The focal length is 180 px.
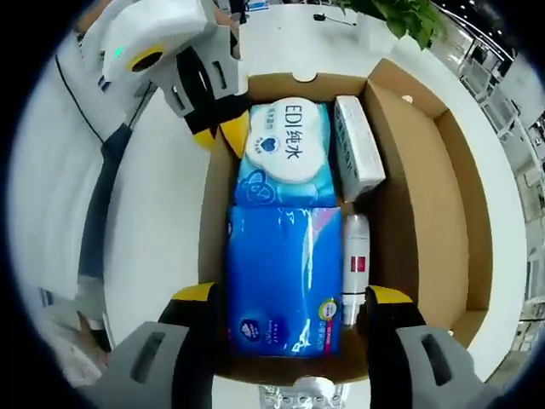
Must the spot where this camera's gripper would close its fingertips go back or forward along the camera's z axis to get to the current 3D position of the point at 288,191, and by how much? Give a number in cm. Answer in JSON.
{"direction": "forward", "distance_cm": 2.9}

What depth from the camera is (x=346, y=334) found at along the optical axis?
0.139 metres

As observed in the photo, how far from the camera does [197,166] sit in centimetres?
22.9

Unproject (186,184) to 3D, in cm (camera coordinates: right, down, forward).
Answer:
(-13.8, -3.3, 22.2)

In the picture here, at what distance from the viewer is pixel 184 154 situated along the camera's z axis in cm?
23.7

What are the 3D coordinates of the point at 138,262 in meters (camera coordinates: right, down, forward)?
(-0.218, 0.081, 0.191)

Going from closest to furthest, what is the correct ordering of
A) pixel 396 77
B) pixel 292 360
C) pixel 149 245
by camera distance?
pixel 292 360
pixel 396 77
pixel 149 245

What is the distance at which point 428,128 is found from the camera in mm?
173

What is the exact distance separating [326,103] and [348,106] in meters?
0.034

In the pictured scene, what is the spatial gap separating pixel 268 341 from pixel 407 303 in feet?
0.342

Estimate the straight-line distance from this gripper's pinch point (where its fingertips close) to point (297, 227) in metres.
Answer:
0.042

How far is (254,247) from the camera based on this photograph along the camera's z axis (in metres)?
0.138

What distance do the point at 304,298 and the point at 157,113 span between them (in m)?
0.431

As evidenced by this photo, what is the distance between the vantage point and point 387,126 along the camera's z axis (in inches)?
5.30

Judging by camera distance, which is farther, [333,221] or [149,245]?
[149,245]

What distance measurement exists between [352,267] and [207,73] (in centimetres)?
21.5

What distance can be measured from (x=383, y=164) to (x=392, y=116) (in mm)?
54

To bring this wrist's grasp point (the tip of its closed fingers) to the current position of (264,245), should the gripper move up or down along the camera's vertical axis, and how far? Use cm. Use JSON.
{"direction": "up", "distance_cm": 2.6}

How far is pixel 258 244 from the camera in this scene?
13.8 centimetres

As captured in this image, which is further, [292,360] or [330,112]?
[330,112]

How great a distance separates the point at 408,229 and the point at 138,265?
0.327 meters

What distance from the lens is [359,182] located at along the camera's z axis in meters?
0.150

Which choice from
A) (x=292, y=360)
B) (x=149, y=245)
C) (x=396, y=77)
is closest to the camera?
(x=292, y=360)

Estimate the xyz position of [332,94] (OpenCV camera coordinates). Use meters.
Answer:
(0.057, -0.138, 0.181)

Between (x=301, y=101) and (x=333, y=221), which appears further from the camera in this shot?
(x=301, y=101)

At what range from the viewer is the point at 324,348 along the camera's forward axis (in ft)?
0.365

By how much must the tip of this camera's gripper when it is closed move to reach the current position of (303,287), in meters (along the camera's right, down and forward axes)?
(0.002, 0.005, -0.001)
